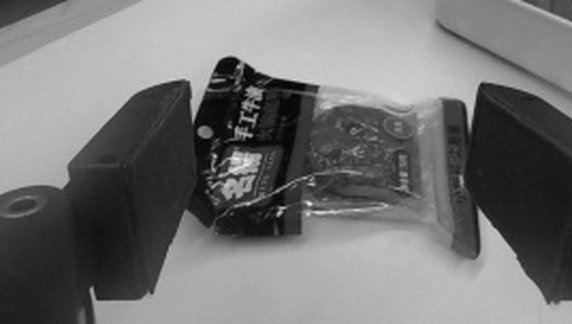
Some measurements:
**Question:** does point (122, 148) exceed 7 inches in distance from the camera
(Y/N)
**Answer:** N

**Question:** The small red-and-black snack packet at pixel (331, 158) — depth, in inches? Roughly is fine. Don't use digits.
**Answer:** nine inches

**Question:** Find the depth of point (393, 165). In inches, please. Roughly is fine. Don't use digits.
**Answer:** nine inches

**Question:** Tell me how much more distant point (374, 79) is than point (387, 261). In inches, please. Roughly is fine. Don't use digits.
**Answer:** three inches

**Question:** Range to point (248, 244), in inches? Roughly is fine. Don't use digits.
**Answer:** nine inches

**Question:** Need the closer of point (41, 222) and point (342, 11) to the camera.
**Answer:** point (41, 222)

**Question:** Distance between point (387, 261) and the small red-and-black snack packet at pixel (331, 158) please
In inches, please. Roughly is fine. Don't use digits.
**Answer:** two inches

